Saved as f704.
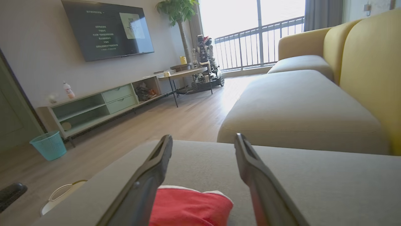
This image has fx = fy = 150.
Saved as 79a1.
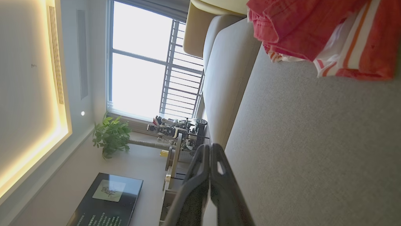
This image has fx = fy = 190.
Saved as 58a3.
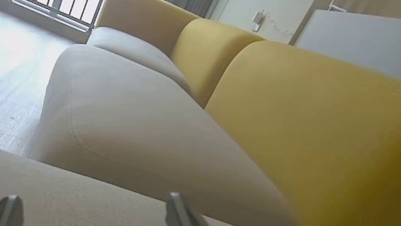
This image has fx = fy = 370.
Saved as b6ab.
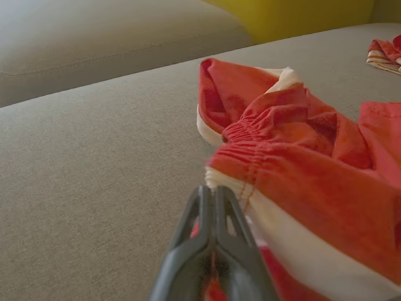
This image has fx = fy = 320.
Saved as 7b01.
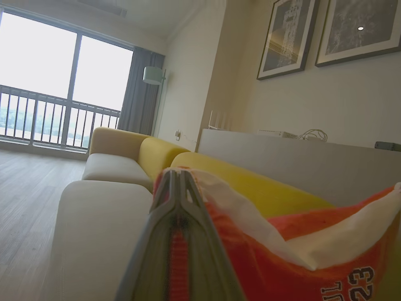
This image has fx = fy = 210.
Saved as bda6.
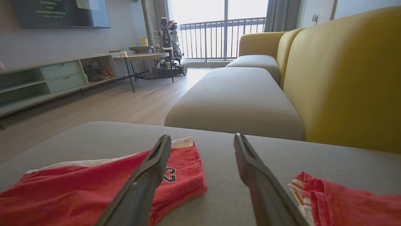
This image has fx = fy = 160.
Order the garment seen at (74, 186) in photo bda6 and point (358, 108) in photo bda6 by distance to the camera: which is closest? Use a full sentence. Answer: Weighing the garment seen at (74, 186) in photo bda6 against point (358, 108) in photo bda6 for camera distance, the nearer is the garment seen at (74, 186) in photo bda6.
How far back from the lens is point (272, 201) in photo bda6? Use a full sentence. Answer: The distance from the camera to point (272, 201) in photo bda6 is 0.06 m.
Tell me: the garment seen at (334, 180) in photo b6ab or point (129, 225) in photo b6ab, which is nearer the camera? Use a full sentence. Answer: Out of the garment seen at (334, 180) in photo b6ab and point (129, 225) in photo b6ab, closest to the camera is the garment seen at (334, 180) in photo b6ab.
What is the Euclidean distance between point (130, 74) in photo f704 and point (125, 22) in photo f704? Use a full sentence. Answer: Point (130, 74) in photo f704 and point (125, 22) in photo f704 are 0.75 m apart.
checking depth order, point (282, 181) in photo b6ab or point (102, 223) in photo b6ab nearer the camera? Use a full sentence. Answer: Depth-wise, of point (282, 181) in photo b6ab and point (102, 223) in photo b6ab, the nearer is point (282, 181) in photo b6ab.
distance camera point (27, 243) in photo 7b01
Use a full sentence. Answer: Measured from the camera, point (27, 243) in photo 7b01 is 0.98 m away.
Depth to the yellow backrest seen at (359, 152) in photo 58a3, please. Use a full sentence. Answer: Seen from the camera, the yellow backrest seen at (359, 152) in photo 58a3 lies at a depth of 0.86 m.
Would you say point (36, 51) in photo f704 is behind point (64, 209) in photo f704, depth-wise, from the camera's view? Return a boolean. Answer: true
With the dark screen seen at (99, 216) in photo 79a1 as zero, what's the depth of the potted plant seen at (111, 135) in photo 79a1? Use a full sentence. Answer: Along the optical axis, the potted plant seen at (111, 135) in photo 79a1 is offset behind the dark screen seen at (99, 216) in photo 79a1 by 0.96 m.
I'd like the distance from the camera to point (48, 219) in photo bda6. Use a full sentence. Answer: Point (48, 219) in photo bda6 is at a depth of 0.20 m.
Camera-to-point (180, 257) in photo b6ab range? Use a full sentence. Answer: The camera sees point (180, 257) in photo b6ab at a depth of 0.07 m.
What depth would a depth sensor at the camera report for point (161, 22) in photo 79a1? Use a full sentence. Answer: From the lens, point (161, 22) in photo 79a1 is about 3.15 m away.
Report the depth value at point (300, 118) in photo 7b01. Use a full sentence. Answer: The estimated depth of point (300, 118) in photo 7b01 from the camera is 1.35 m.
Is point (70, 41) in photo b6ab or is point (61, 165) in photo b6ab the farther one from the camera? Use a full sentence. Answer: Seen from the camera, of point (70, 41) in photo b6ab and point (61, 165) in photo b6ab the further one is point (70, 41) in photo b6ab.
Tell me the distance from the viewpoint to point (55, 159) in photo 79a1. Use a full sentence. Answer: The distance from the camera to point (55, 159) in photo 79a1 is 2.88 m.
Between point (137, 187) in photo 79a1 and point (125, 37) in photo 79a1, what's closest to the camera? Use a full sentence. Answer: Comparing point (137, 187) in photo 79a1 and point (125, 37) in photo 79a1, the smaller distance from the camera belongs to point (137, 187) in photo 79a1.
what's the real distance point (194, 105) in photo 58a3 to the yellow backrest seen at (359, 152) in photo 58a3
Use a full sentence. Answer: The yellow backrest seen at (359, 152) in photo 58a3 lies at a distance from point (194, 105) in photo 58a3 of about 0.53 m.
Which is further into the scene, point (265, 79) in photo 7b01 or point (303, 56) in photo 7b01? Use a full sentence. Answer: Between point (265, 79) in photo 7b01 and point (303, 56) in photo 7b01, the greater distance from the camera belongs to point (265, 79) in photo 7b01.
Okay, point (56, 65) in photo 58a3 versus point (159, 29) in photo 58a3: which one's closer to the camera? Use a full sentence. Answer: The nearer to the camera, of point (56, 65) in photo 58a3 and point (159, 29) in photo 58a3, is point (56, 65) in photo 58a3.
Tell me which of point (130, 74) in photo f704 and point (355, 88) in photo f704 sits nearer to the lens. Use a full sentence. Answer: Between point (130, 74) in photo f704 and point (355, 88) in photo f704, the one closer to the camera is point (355, 88) in photo f704.
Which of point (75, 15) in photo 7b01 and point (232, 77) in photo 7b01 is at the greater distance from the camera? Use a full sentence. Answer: Ranking point (75, 15) in photo 7b01 and point (232, 77) in photo 7b01 by depth, the farther comes out as point (75, 15) in photo 7b01.
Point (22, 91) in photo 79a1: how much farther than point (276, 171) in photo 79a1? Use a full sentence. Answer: From the viewpoint, point (22, 91) in photo 79a1 is farther than point (276, 171) in photo 79a1 by approximately 2.04 m.
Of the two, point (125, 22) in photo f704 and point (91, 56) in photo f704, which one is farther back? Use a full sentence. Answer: Ranking point (125, 22) in photo f704 and point (91, 56) in photo f704 by depth, the farther comes out as point (125, 22) in photo f704.
